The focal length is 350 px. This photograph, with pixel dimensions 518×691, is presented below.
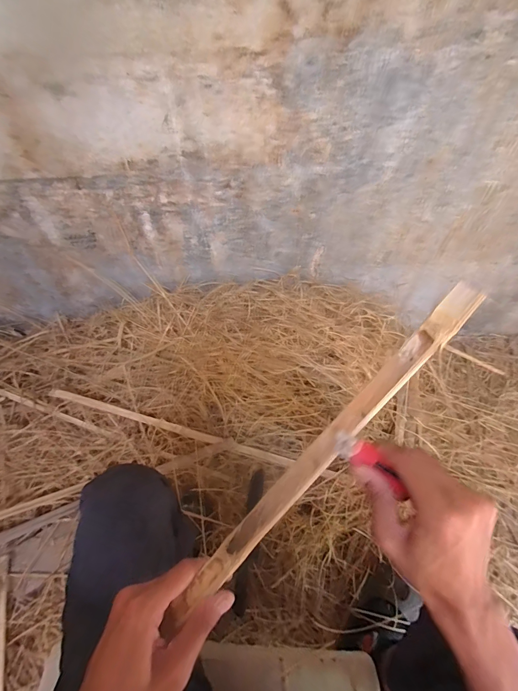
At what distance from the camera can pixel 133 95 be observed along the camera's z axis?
2.016ft

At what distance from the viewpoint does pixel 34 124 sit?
2.151 ft

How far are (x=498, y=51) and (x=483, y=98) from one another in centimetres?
6.6

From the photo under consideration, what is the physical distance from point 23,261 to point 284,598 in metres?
1.019

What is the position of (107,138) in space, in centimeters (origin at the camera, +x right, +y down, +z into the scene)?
(-28.9, -39.5, 67.7)

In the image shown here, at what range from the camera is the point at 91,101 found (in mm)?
613

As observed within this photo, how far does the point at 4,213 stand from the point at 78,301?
303mm

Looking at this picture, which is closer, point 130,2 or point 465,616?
point 465,616

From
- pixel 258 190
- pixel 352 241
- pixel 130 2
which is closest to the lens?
pixel 130 2

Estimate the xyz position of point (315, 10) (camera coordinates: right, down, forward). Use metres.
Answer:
(0.084, -0.498, 0.528)

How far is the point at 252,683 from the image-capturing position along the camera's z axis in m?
0.547

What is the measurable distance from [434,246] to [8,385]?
1.185 metres

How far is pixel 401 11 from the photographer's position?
1.713 ft

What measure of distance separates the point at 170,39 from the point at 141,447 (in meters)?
0.813

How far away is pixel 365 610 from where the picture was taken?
0.723 m

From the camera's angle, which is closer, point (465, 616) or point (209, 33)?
point (465, 616)

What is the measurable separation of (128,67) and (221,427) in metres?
0.751

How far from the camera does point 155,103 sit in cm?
63.3

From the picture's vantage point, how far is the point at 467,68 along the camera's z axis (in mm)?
579

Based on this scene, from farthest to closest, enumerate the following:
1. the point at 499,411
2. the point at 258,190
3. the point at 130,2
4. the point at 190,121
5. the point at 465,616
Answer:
the point at 499,411
the point at 258,190
the point at 190,121
the point at 130,2
the point at 465,616

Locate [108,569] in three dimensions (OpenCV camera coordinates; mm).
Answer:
(-170, 252, 400)

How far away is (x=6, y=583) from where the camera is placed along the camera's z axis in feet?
2.464

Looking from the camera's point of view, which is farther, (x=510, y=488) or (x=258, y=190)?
(x=510, y=488)
